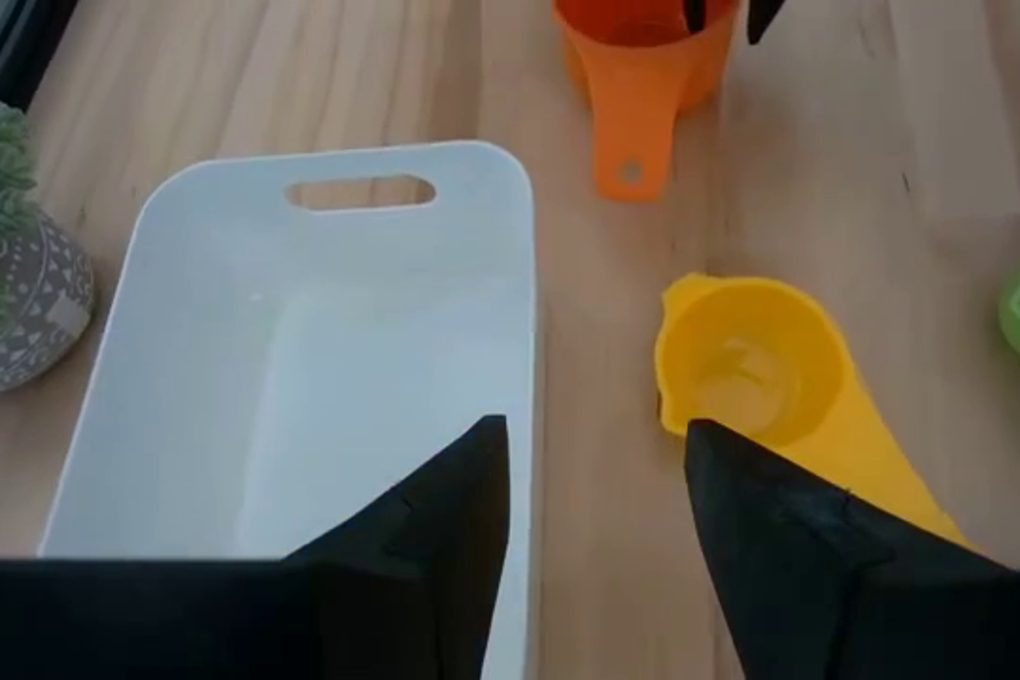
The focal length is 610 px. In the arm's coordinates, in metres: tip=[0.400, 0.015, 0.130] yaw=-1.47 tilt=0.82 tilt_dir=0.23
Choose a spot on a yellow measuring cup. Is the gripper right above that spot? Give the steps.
Yellow measuring cup: pixel (754, 365)
Where the gripper would land: (631, 551)
Offset right in the image ≈ 0.051 m
Offset up in the image ≈ 0.064 m
Image right, in the arm's axes = (cos(yaw), sin(yaw)) = (cos(-1.47), sin(-1.47)) = (0.101, -0.995)
Image up, in the arm's axes = (-sin(yaw), cos(yaw)) = (0.995, 0.101)
Move = offset right · image right + offset up · image up = 0.051 · (0.101, -0.995) + 0.064 · (0.995, 0.101) = (0.069, -0.044) m
Goal = tip + move = (0.400, 0.015) + (0.069, -0.044) = (0.469, -0.029) m
Length of the move = √(0.069² + (-0.044)²) = 0.082 m
Lined up (within 0.02 m)? 0.082 ≥ 0.02, so no
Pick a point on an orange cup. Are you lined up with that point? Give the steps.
Orange cup: pixel (646, 68)
Where the gripper would land: (631, 551)
Offset right in the image ≈ 0.018 m
Offset up in the image ≈ 0.174 m
Image right, in the arm's axes = (cos(yaw), sin(yaw)) = (cos(-1.47), sin(-1.47)) = (0.101, -0.995)
Image up, in the arm's axes = (-sin(yaw), cos(yaw)) = (0.995, 0.101)
Move = offset right · image right + offset up · image up = 0.018 · (0.101, -0.995) + 0.174 · (0.995, 0.101) = (0.175, 0.000) m
Goal = tip + move = (0.400, 0.015) + (0.175, 0.000) = (0.575, 0.015) m
Length of the move = √(0.175² + 0.000²) = 0.175 m
Lined up (within 0.02 m)? 0.175 ≥ 0.02, so no
